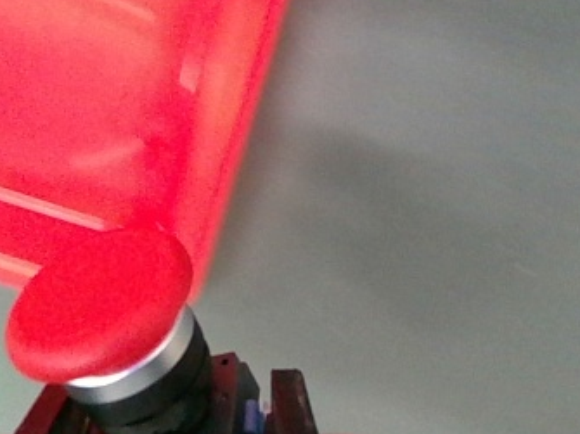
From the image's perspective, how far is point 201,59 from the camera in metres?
0.238

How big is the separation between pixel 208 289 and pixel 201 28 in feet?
0.426

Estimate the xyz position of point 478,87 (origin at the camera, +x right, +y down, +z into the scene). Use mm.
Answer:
(64, -45, 235)

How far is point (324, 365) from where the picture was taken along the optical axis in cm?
33.6

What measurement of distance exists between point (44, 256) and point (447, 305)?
0.176 metres

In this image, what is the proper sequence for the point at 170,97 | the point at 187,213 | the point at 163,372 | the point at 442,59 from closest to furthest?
1. the point at 163,372
2. the point at 442,59
3. the point at 170,97
4. the point at 187,213

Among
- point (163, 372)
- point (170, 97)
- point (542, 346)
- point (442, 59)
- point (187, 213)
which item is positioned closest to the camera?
point (163, 372)

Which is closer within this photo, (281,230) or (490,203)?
(490,203)

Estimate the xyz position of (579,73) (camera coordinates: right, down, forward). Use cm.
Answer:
(9.4, -4.8, 22.8)

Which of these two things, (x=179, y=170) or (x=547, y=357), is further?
(x=547, y=357)

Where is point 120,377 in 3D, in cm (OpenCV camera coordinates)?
(-3.0, 2.9, 11.9)

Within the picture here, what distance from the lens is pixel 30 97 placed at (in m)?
0.258

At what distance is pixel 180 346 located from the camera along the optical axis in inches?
5.00

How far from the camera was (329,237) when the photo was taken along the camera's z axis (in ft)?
0.934

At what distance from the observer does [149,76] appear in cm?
24.6

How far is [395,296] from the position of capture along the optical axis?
0.301 meters

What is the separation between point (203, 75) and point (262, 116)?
0.091 feet

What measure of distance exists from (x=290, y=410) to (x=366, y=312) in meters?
0.173

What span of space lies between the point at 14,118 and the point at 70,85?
3.3 centimetres

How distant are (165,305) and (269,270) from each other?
0.588 ft

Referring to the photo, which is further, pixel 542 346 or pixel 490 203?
pixel 542 346

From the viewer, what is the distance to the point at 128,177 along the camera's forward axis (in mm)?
276

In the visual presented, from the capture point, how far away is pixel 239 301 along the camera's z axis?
316 millimetres
